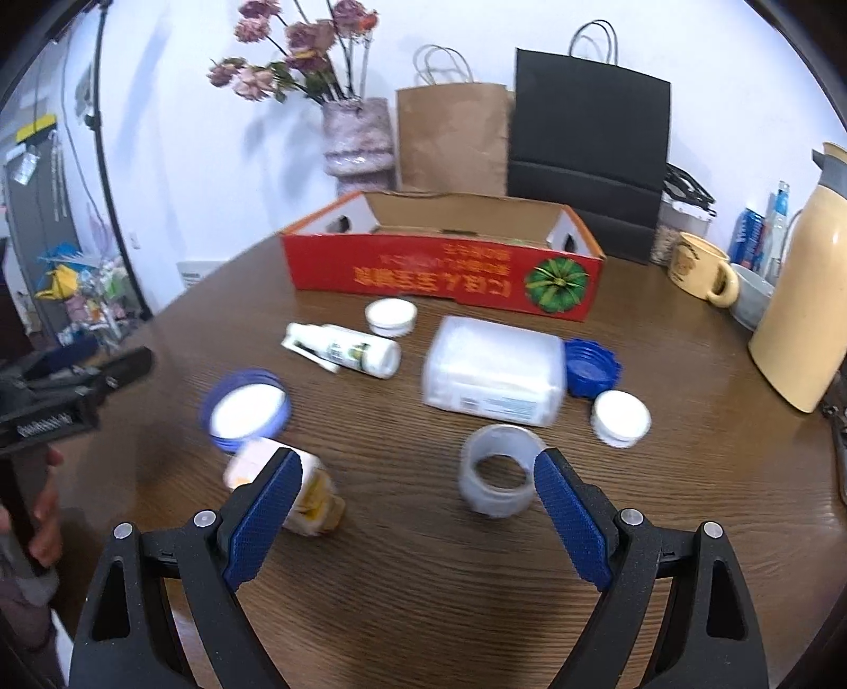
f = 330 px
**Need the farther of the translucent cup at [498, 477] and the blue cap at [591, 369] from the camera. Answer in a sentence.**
Of the pair the translucent cup at [498, 477] and the blue cap at [591, 369], the one farther out is the blue cap.

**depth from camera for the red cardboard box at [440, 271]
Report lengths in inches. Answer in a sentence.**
The range from the camera to the red cardboard box at [440, 271] is 11.6 inches.

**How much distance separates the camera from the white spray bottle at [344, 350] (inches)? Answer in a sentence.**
In camera coordinates, the white spray bottle at [344, 350] has a depth of 9.0 inches.

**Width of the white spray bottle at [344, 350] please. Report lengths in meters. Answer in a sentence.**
For the white spray bottle at [344, 350], the width is 0.028 meters.

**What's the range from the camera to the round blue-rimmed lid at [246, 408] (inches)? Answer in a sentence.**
Measured from the camera, the round blue-rimmed lid at [246, 408] is 8.4 inches away.

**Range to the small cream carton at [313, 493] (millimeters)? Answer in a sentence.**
The distance between the lens and the small cream carton at [313, 493] is 136 millimeters.

